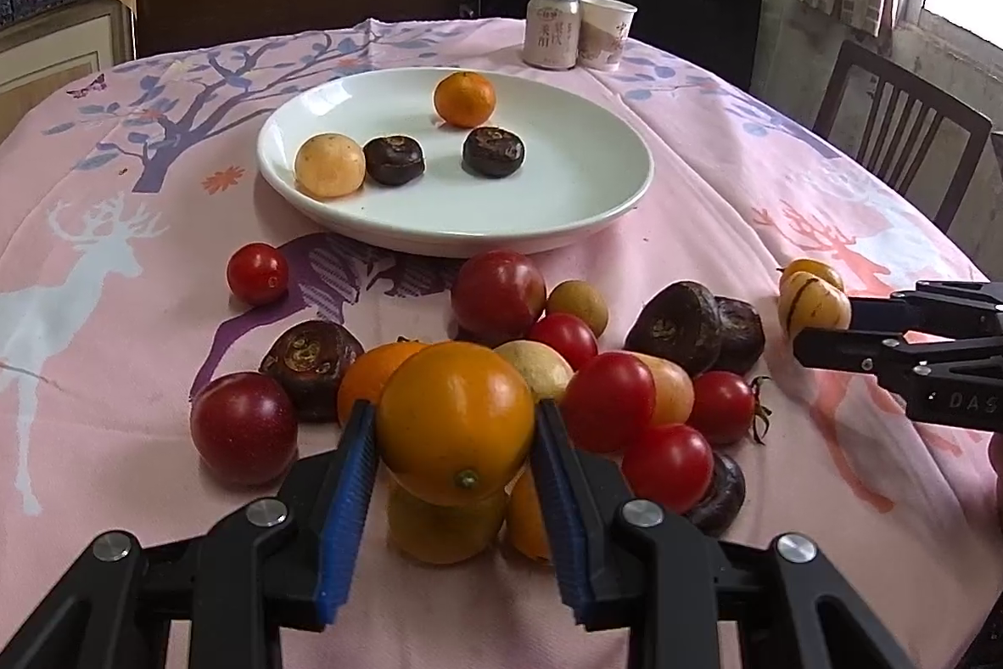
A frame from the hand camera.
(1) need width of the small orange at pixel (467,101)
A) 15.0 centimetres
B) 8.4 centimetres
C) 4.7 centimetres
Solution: C)
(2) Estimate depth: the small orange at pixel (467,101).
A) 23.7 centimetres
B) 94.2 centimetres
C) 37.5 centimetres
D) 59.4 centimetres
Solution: C)
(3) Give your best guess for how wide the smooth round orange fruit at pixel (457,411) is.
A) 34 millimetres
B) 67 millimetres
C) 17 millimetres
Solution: A)
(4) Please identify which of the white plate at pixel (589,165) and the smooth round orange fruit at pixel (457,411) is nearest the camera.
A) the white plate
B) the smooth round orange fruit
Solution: B)
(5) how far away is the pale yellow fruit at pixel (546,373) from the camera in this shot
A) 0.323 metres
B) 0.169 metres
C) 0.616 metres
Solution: B)
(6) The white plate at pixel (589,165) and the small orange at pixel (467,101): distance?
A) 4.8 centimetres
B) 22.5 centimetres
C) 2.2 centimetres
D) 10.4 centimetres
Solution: D)
